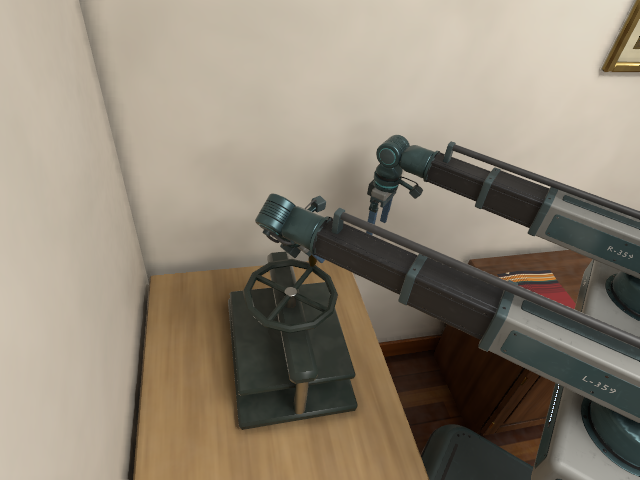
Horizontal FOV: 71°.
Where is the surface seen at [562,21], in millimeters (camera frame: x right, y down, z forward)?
(612, -551, 1127)

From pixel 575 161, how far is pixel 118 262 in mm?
1411

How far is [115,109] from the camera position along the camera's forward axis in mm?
1035

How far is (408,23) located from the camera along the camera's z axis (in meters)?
1.047

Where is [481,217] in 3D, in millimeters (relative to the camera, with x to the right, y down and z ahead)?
(562, -78, 1553)

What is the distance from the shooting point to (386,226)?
4.865ft

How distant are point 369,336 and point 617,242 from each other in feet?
2.079

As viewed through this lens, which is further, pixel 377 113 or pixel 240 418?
pixel 377 113

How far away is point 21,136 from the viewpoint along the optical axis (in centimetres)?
56.2

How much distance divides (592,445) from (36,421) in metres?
0.780

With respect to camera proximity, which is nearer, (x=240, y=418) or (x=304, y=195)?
(x=240, y=418)

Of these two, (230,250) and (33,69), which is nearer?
(33,69)

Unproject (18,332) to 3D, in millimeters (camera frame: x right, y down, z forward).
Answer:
(-345, 106, 511)

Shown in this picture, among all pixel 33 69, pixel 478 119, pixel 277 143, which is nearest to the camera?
pixel 33 69

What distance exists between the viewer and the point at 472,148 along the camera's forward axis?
1.339 meters

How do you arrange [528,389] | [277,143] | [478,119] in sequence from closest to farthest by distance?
[277,143]
[478,119]
[528,389]

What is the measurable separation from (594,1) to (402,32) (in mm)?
499

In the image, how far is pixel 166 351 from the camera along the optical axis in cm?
114.7

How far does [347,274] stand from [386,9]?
29.43 inches

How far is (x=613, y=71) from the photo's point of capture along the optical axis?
1.238 meters

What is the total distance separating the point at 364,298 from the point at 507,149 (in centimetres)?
73.3

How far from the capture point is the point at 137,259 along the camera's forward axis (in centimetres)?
126.5

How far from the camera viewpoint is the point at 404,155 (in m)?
1.038
